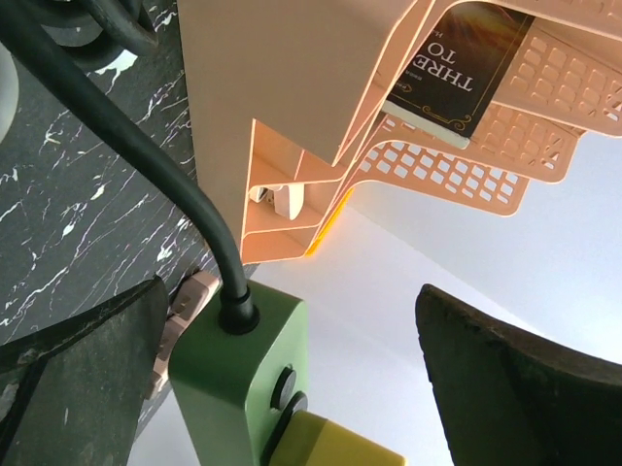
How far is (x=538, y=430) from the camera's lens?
7.4cm

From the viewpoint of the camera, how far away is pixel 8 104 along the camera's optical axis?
0.405 ft

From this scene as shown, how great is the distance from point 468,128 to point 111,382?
26.9cm

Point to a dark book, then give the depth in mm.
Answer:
(463, 58), 322 mm

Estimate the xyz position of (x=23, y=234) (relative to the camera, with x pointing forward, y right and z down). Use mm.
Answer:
(167, -118, 1)

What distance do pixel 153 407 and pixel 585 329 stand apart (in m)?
0.913

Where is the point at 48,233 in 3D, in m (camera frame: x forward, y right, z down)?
(0.180, -0.116, 0.000)

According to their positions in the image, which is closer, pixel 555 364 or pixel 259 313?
pixel 555 364

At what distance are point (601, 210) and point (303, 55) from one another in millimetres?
717

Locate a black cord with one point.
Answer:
[181, 184]

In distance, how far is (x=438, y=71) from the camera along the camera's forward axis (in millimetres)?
313

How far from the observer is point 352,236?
0.979 metres

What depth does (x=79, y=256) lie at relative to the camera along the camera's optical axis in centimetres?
21.5

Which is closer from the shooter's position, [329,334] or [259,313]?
[259,313]

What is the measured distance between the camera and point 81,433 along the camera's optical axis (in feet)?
0.290

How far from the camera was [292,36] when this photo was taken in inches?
6.07

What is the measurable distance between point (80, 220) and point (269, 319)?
0.423 ft

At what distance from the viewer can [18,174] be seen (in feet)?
0.481

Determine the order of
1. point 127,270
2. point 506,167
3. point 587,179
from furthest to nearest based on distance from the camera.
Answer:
point 587,179 > point 506,167 > point 127,270
